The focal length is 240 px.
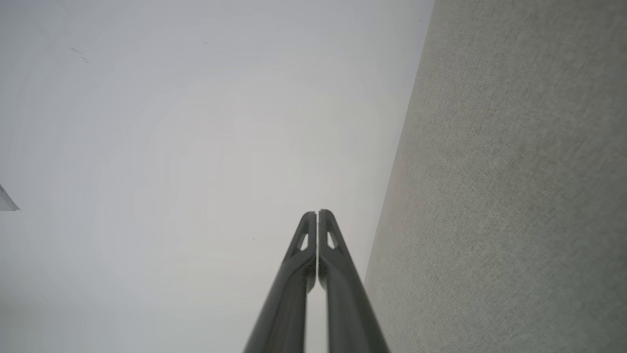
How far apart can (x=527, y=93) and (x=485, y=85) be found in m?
0.046

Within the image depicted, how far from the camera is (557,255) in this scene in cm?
13.2

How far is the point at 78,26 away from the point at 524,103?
26.83 inches

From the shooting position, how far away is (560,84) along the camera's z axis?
130mm

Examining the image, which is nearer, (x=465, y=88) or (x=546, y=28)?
(x=546, y=28)

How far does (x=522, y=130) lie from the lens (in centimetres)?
15.6

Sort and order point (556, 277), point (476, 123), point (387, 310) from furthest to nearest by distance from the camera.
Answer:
point (387, 310) > point (476, 123) > point (556, 277)

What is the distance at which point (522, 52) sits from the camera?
6.14 inches

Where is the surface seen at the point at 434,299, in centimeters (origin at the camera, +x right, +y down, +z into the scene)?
(13.4, 13.6, 26.3)

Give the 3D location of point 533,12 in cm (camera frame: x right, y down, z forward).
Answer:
(14.2, -10.6, 14.7)

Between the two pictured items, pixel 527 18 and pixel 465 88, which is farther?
pixel 465 88

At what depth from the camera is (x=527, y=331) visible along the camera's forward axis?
0.149 meters

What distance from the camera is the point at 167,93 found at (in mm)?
491

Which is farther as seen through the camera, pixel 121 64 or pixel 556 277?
pixel 121 64

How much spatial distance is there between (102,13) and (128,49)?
69 millimetres

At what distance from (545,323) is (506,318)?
32 mm

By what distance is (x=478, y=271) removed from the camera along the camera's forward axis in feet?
0.637

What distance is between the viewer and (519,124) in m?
0.158

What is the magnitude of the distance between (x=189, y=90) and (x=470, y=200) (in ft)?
1.713

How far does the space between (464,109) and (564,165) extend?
0.110 meters

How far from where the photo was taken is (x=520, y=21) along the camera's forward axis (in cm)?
15.8

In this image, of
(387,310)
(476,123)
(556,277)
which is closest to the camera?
(556,277)

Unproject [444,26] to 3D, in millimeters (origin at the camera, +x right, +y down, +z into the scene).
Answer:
(152, -174, 275)
